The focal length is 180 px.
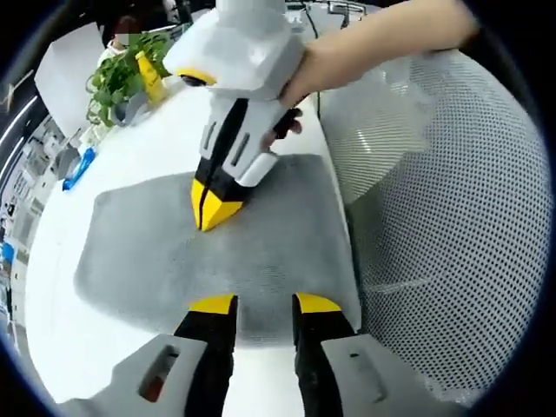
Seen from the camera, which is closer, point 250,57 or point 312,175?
point 250,57

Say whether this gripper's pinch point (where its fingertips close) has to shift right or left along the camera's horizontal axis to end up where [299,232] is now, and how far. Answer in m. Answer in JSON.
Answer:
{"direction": "right", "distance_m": 0.028}

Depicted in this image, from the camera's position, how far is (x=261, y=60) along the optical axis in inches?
2.99

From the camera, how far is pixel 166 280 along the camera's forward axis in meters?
0.151

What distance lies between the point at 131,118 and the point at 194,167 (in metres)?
0.386

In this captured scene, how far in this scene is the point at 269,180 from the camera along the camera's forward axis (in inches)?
7.68

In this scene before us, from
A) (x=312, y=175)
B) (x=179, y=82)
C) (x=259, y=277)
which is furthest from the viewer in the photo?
(x=179, y=82)

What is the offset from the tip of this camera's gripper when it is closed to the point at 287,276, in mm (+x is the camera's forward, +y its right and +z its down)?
(20, 16, 3)

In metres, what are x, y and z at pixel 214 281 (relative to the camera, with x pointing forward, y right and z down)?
(0.148, -0.050, 0.062)

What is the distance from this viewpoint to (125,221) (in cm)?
19.7

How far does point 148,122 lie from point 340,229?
20.76 inches

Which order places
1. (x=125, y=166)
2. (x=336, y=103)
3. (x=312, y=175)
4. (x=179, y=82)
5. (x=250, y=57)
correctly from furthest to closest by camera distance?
(x=179, y=82) > (x=125, y=166) > (x=336, y=103) > (x=312, y=175) > (x=250, y=57)

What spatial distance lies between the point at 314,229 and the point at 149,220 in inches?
7.52

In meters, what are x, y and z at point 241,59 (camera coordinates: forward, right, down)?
(0.074, -0.016, -0.083)

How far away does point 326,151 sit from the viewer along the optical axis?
22.5 cm

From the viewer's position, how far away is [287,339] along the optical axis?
0.118 meters

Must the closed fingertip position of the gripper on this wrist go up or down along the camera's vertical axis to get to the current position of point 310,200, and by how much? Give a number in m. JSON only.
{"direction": "up", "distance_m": 0.061}

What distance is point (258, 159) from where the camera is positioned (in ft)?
0.408

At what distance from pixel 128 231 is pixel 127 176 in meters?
0.138

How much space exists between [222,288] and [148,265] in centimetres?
9.4

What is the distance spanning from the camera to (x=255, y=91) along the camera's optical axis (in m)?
0.094

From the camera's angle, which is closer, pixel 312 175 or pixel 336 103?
pixel 312 175

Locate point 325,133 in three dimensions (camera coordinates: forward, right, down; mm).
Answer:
(265, 86, -124)

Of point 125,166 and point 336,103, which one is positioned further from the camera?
point 125,166

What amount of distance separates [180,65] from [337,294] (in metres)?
0.198

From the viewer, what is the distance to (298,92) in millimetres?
109

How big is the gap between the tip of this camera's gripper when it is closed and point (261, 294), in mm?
23
